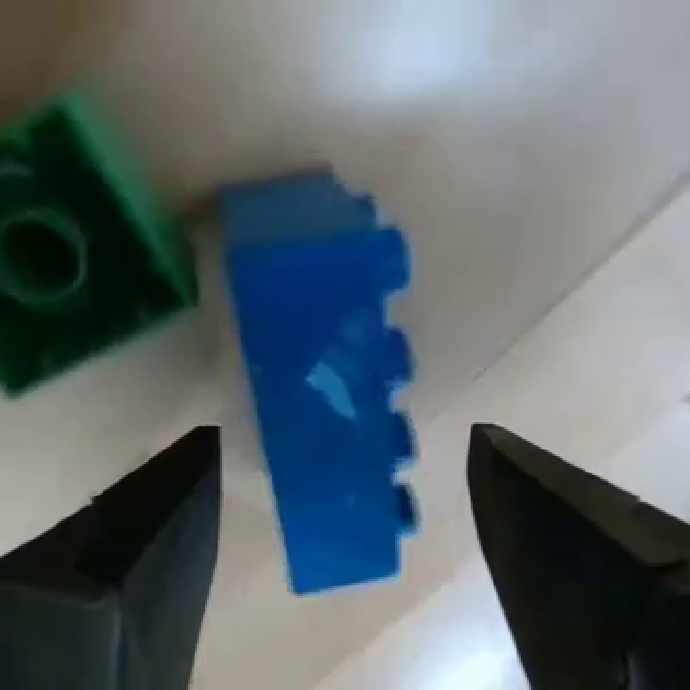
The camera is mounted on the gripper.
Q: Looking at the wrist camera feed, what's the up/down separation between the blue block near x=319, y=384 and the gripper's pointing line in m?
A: up 0.024
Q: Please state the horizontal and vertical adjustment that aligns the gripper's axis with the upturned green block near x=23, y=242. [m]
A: left 0.045, then up 0.040
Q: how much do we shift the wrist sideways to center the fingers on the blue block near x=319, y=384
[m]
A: left 0.006
